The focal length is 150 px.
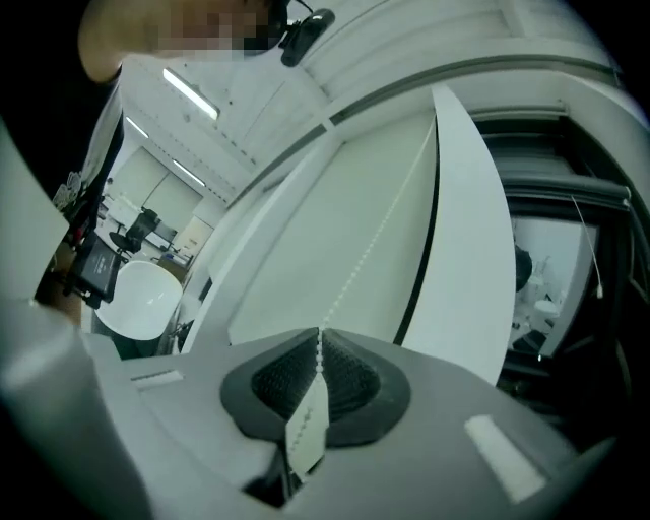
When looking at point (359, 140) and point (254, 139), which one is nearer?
point (359, 140)

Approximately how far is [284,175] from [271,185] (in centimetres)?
40.5

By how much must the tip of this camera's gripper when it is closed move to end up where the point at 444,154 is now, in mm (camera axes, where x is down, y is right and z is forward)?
(-228, 217, 90)

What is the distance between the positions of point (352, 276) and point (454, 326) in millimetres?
261

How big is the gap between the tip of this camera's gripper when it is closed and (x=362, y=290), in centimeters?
23.2

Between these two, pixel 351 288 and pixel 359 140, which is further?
pixel 359 140

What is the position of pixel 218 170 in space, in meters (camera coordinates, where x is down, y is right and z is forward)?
(-1.979, -2.424, 2.876)

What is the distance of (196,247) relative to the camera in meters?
2.751

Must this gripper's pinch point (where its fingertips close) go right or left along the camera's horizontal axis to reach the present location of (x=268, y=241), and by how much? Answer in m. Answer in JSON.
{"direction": "left", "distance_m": 0.285}

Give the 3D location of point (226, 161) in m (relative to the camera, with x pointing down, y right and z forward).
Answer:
(-1.853, -1.911, 2.465)

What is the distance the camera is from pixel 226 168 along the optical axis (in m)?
2.671

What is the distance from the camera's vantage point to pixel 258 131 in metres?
1.595

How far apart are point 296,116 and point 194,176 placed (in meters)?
3.595

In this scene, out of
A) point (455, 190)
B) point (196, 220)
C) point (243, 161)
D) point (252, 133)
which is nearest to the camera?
point (455, 190)

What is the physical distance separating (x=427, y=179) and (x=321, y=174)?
0.729m

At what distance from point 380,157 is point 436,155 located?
0.847 feet

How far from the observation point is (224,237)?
2039 mm

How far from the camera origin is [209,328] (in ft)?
1.979

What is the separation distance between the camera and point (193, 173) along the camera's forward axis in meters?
3.009

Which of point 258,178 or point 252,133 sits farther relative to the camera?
point 258,178

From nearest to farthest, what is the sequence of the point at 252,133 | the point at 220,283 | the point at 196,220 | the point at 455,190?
the point at 455,190
the point at 220,283
the point at 252,133
the point at 196,220

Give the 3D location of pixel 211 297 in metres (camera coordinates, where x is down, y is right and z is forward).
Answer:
(0.207, -0.553, 0.647)

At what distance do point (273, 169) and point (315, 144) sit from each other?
0.910 metres

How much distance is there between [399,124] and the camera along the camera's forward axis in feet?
2.294

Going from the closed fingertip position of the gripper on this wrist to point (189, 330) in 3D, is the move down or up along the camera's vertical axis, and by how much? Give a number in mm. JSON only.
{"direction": "down", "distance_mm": 460}

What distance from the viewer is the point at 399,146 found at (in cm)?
55.4

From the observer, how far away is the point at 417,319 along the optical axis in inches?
4.74
